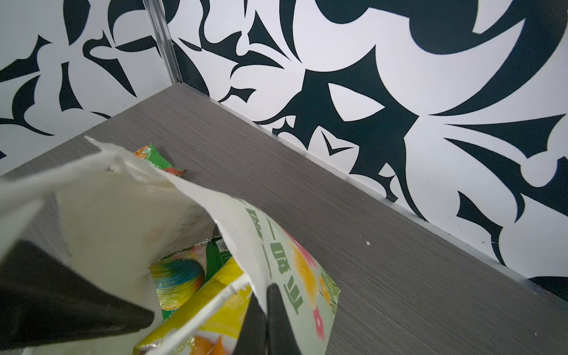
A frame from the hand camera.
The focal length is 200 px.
Question: What's the distance from my viewpoint to the table @ (399,261) in inches? Digits only.
Answer: 14.8

Question: How distant is pixel (468,253) from the walls @ (369,62) in inches? Digits only.
Answer: 16.4

Question: Pixel (378,295) and pixel (265,191): how much farther off is the second one in inches? Digits only.
Answer: 4.1

Question: How far does pixel (380,211) lie from the point of view of this shot in inches? Digits only.
Answer: 17.1

Question: please estimate depth for the walls @ (369,62)
[inches] Digits only.
Answer: 13.6

Question: Measure how much further back pixel (468,253) is relative to pixel (451,336). [inches] Digits only.
Answer: 3.8

Question: Find the difference in distance from the camera, pixel (85,79) versus pixel (459,85). [inches] Digits only.
Answer: 9.2

